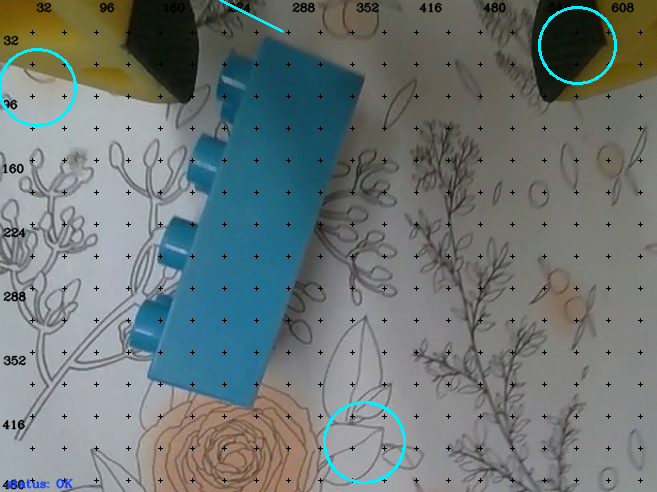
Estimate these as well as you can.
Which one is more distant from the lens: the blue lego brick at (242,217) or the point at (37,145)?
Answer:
The point at (37,145)
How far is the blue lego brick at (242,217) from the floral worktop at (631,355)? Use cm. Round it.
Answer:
11 cm
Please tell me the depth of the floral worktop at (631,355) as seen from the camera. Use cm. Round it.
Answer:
15 cm
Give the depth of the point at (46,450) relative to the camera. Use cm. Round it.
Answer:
13 cm
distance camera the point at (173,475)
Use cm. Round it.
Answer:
13 cm
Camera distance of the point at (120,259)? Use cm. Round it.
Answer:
13 cm
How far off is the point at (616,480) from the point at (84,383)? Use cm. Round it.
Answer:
14 cm
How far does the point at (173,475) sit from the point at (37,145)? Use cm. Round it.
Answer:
8 cm
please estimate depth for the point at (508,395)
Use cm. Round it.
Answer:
14 cm
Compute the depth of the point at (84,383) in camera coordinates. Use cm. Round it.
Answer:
13 cm
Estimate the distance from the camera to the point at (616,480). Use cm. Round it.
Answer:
15 cm
